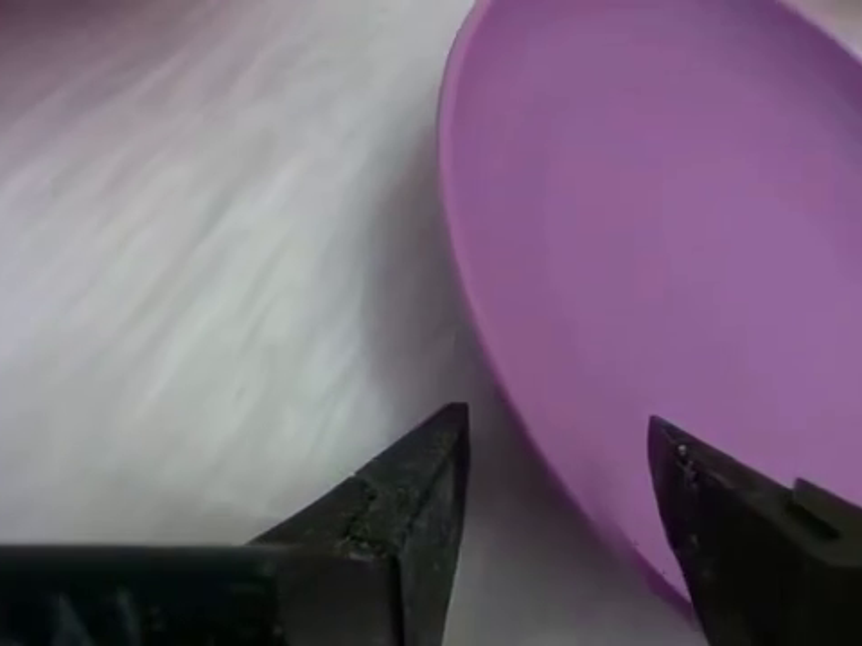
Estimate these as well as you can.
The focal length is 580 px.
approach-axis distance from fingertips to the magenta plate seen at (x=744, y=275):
67 millimetres
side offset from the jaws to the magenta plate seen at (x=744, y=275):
right: 63 millimetres
